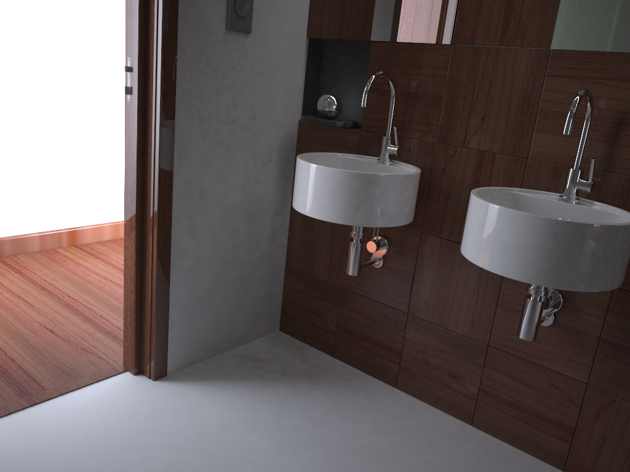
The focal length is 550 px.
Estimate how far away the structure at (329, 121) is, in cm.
213.8
